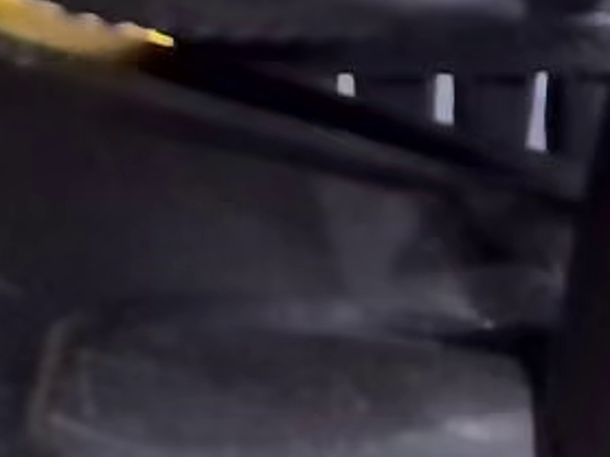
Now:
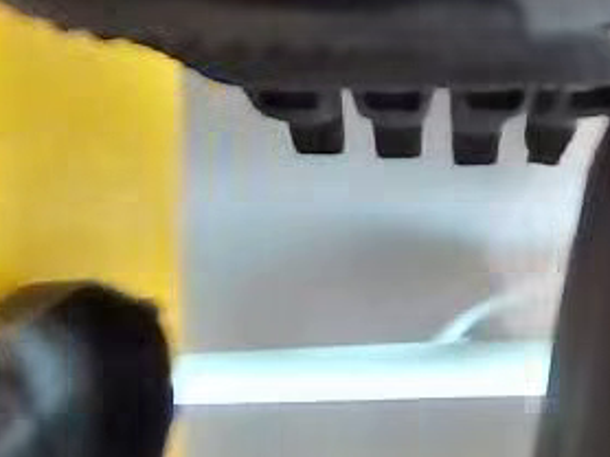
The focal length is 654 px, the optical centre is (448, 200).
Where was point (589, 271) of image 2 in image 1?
on the gripper
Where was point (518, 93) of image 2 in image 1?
on the gripper
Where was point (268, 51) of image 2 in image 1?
on the gripper
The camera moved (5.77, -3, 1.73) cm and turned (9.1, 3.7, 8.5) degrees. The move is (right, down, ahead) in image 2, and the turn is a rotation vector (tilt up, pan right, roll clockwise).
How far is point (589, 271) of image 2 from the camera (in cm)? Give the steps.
In image 1: it moves with the camera, so can't triangulate
Depth ≈ 5.5 cm
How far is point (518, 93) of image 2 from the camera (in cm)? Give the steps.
In image 1: it moves with the camera, so can't triangulate
Depth ≈ 8.3 cm
